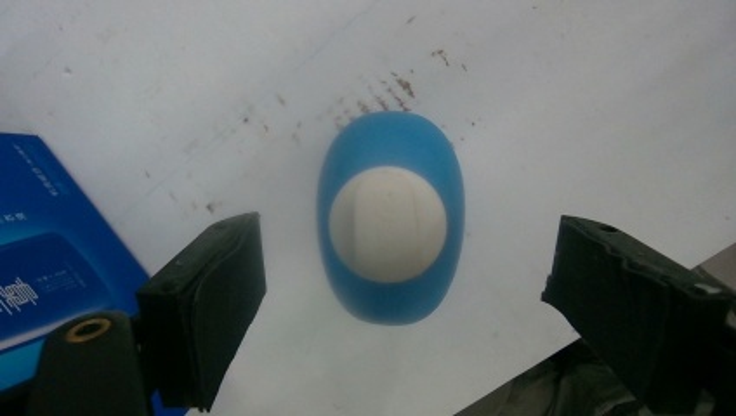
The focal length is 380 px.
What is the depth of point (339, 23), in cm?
27.9
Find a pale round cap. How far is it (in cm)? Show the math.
Location: (387, 224)
Opposite edges: (328, 224), (446, 224)
Size in the image = 446 - 328 = 118 px
Real size ~ 3.3 cm
Depth = focal length * real size / size in the image = 380 * 3.3 / 118 = 10.6 cm
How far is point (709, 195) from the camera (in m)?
0.28
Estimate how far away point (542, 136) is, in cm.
28.0
